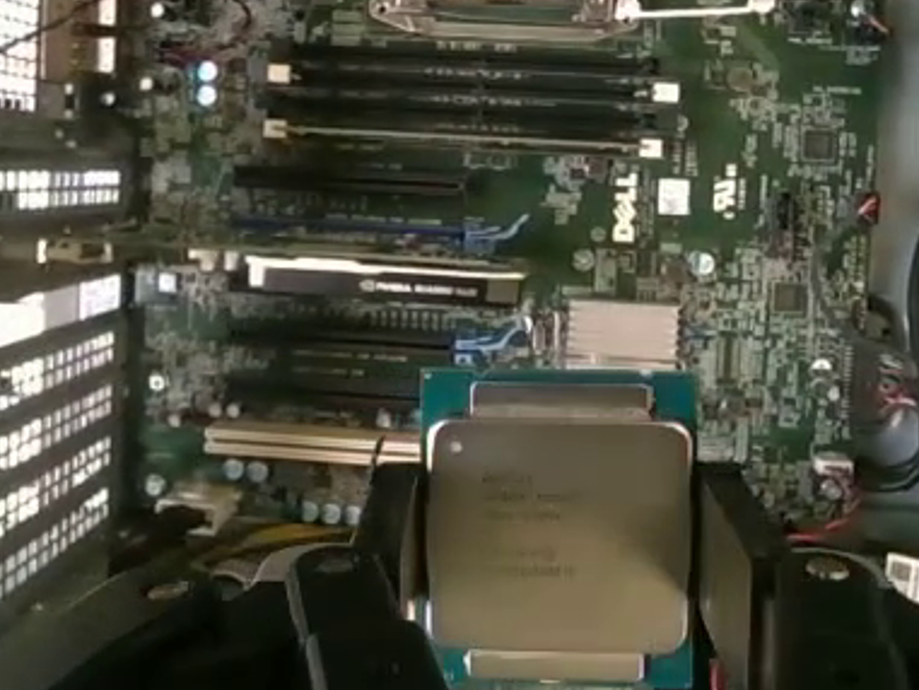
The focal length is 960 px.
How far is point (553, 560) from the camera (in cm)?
15.6
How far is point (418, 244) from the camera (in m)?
0.367
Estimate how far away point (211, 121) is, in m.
0.374
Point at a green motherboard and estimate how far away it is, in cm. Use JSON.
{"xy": [522, 92], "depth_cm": 36.3}
